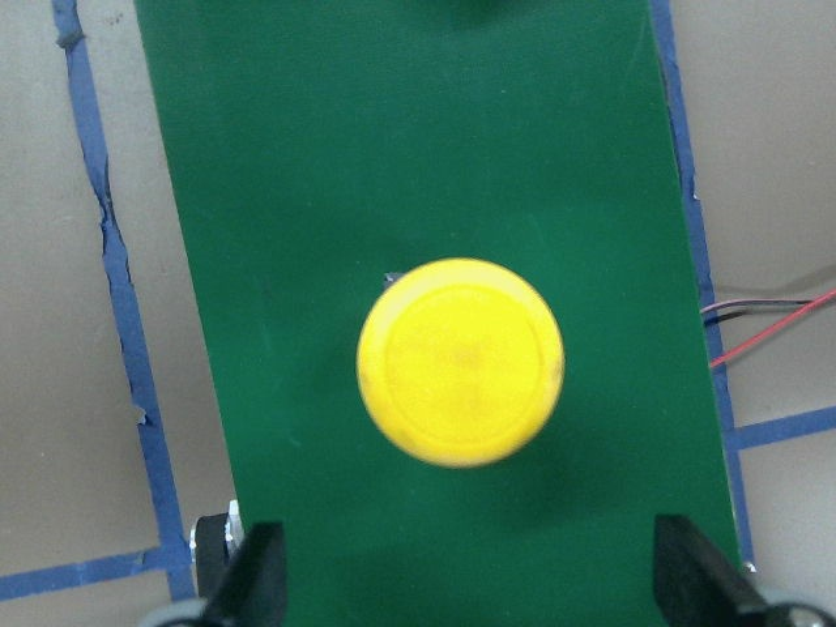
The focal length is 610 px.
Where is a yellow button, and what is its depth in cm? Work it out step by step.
Pixel: (460, 352)
Opposite edges: (357, 362), (563, 362)
Apparent span = 563 - 357 = 206 px
Actual span ≈ 5.2 cm
Distance = focal length * actual span / apparent span = 610 * 5.2 / 206 = 15.4 cm
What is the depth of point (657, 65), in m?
0.181
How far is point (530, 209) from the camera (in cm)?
18.1
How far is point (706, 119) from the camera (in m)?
0.258
